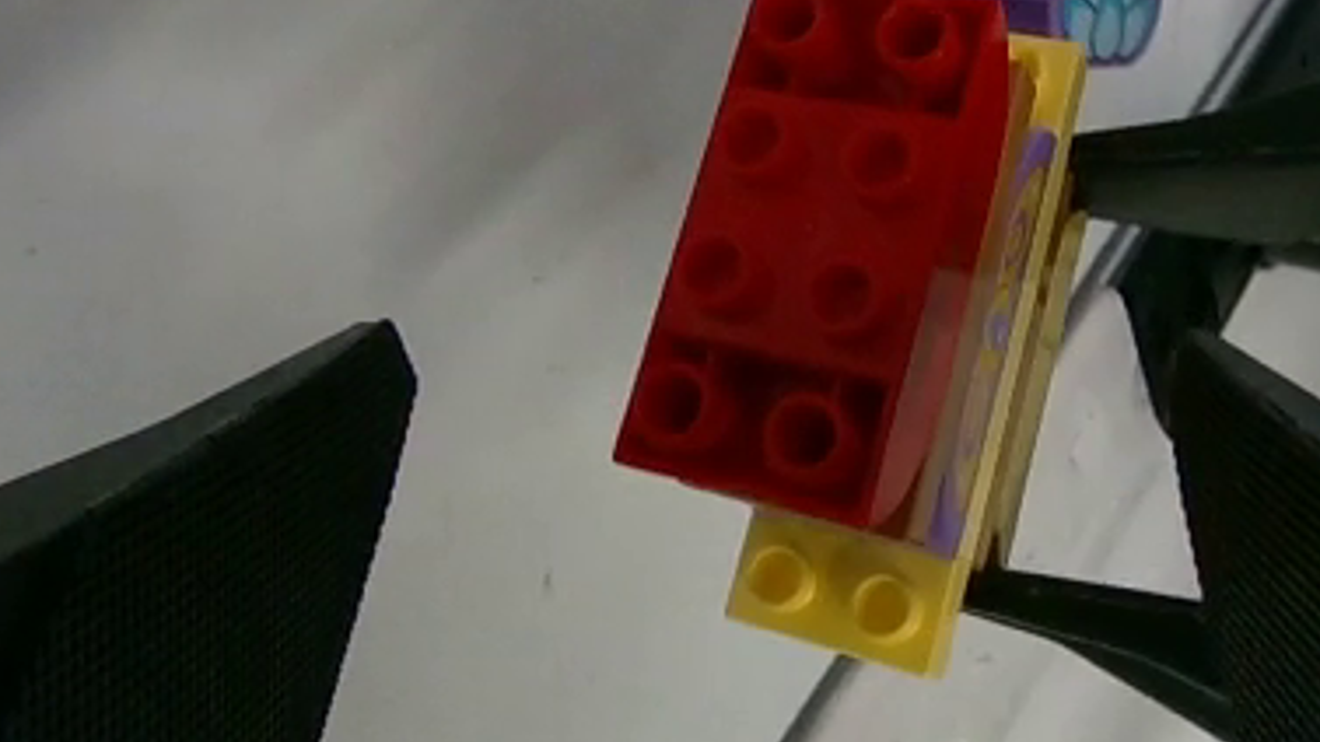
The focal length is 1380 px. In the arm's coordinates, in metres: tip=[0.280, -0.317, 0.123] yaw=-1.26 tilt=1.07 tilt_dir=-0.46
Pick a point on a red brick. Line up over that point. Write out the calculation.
Red brick: pixel (824, 236)
Where the gripper would land: (723, 337)
Gap right in the picture: about 0.010 m
Gap up in the picture: about 0.011 m
Picture right, in the arm's axes = (cos(yaw), sin(yaw)) = (cos(-1.26), sin(-1.26)) = (0.306, -0.952)
Picture up, in the arm's axes = (-sin(yaw), cos(yaw)) = (0.952, 0.306)
Move = gap right * picture right + gap up * picture up = 0.010 * (0.306, -0.952) + 0.011 * (0.952, 0.306) = (0.014, -0.006) m
Goal = tip + move = (0.280, -0.317) + (0.014, -0.006) = (0.294, -0.323) m
Length of the move = sqrt(0.014^2 + (-0.006)^2) = 0.015 m
Lined up before the move (within 0.02 m)? 0.015 < 0.02, so yes
